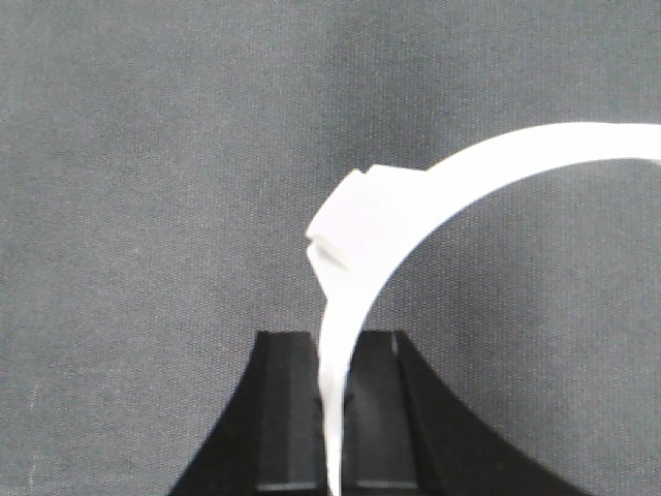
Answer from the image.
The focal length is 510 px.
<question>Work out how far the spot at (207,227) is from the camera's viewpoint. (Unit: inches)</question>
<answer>About 11.9 inches from the camera.</answer>
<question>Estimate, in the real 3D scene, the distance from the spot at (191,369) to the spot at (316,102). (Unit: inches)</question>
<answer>Somewhere around 6.7 inches.</answer>
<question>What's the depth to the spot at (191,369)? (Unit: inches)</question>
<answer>Maybe 11.6 inches.</answer>
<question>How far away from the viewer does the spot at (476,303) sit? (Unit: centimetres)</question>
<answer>Around 27.1 centimetres.</answer>
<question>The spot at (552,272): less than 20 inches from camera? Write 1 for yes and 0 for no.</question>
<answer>1</answer>
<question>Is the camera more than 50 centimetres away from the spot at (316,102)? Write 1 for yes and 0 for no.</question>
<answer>0</answer>
